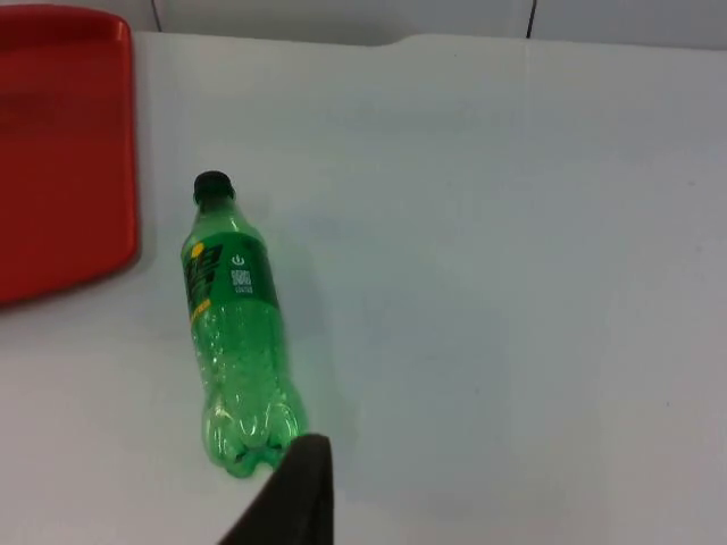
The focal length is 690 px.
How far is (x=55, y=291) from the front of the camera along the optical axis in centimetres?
52.5

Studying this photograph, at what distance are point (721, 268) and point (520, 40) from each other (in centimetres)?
32.1

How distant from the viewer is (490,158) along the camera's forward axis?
614 mm

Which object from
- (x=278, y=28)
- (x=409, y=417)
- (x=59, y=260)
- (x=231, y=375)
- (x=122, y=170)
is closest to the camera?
(x=231, y=375)

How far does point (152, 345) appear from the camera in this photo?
0.497m

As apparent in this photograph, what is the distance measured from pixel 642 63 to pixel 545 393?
1.311 feet

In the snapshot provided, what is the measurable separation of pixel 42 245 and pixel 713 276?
52.1 centimetres

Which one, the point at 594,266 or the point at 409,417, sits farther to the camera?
the point at 594,266

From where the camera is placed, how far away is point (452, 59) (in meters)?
0.699

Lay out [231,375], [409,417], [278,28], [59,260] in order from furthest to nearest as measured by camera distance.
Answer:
[278,28] > [59,260] > [409,417] > [231,375]

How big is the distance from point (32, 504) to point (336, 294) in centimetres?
24.4

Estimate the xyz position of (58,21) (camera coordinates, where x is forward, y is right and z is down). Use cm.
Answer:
(69.8, -30.3, -27.2)

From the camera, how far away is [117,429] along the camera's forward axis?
0.459 metres

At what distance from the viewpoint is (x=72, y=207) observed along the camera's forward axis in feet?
1.884

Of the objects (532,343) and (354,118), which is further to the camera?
(354,118)

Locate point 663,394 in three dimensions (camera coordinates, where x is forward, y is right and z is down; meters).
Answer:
(0.475, 0.205, 0.070)

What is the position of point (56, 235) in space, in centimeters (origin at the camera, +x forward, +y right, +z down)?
(55.6, -24.3, -4.5)

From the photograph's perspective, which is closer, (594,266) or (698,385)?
(698,385)

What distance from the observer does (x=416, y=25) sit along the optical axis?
72.3 cm

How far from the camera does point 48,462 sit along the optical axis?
446 mm

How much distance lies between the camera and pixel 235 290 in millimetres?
452

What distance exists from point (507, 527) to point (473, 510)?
2.2 cm
